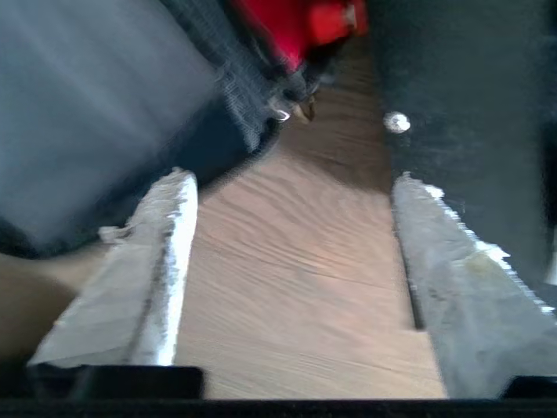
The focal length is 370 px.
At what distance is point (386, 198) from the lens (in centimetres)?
35.0

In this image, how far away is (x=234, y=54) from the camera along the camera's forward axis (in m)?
0.153

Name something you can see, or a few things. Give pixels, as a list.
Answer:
- case (464, 116)

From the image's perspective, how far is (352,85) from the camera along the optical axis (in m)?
0.304

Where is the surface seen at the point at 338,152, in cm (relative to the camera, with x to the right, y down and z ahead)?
(5.2, -5.0, 33.4)

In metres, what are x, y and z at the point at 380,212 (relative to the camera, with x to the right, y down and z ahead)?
(0.096, 0.004, 0.359)

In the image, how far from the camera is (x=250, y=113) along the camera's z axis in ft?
0.525

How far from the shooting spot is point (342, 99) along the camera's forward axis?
310mm

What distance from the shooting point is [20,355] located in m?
0.546

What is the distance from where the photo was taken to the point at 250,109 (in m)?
0.159

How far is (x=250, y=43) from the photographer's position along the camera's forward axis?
15.4 cm
